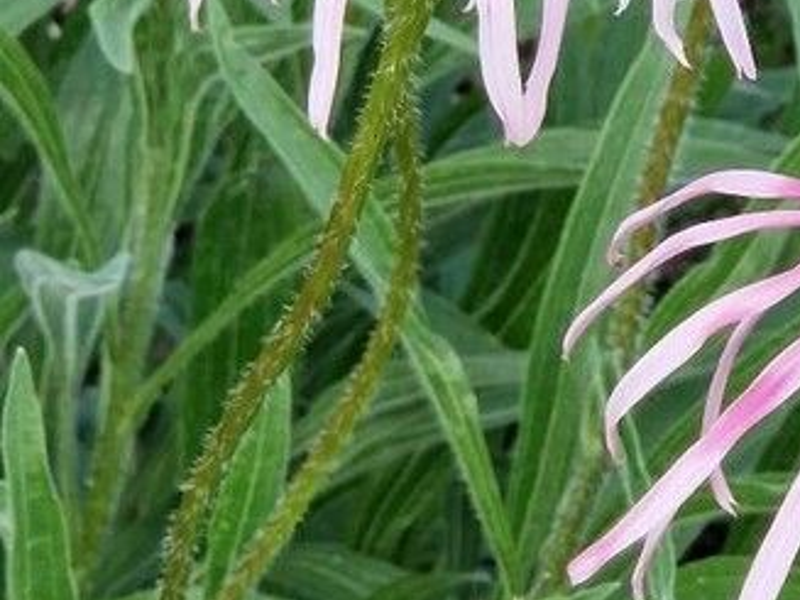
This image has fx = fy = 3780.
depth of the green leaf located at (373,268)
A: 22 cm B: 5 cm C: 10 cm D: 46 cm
D
